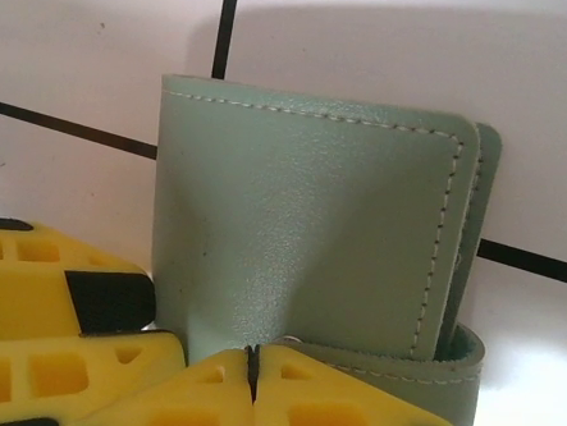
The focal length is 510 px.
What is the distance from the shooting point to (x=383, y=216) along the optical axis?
88 mm

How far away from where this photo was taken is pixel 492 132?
0.10 metres

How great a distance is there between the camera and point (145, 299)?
0.13 m

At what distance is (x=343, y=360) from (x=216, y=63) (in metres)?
0.08

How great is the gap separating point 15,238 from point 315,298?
0.253ft

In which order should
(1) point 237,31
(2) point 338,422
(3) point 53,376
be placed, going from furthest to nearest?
(1) point 237,31
(3) point 53,376
(2) point 338,422

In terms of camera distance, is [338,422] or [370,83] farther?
[370,83]

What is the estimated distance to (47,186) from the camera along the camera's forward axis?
158 millimetres

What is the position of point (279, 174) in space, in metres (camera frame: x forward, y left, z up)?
(0.094, 0.001, 0.007)

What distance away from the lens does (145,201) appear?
0.14 m

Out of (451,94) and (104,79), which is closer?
(451,94)

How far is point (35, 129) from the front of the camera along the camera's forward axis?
0.16 meters

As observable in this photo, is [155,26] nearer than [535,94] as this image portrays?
No

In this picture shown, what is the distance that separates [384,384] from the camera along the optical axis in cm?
9.1

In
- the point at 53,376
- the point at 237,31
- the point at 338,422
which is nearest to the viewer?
the point at 338,422

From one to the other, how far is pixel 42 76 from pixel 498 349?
0.15 metres

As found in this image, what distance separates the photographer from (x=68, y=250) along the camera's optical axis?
0.12 m

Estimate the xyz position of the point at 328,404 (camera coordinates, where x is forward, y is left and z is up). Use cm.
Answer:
(7.1, -0.6, -2.6)

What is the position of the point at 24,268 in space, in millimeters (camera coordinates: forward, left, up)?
(112, 60, -13)

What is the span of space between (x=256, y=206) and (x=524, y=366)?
0.217 ft

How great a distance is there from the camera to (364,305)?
9.3 centimetres

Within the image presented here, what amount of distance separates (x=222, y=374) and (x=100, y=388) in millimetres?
26

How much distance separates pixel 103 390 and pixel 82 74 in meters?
0.10
